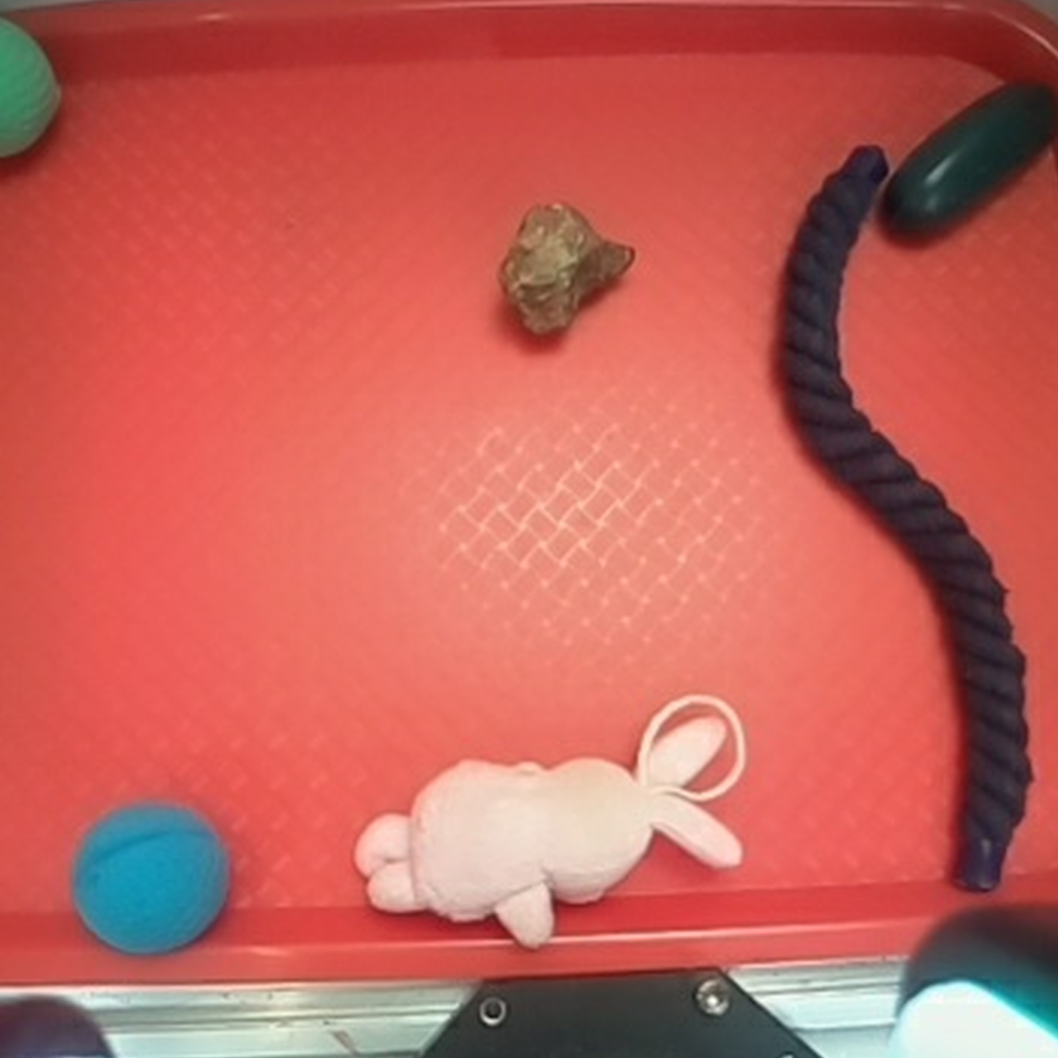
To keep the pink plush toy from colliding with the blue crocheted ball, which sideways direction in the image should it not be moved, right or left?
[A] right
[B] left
[B] left
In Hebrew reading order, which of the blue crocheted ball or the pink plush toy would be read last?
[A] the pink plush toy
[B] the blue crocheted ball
[B] the blue crocheted ball
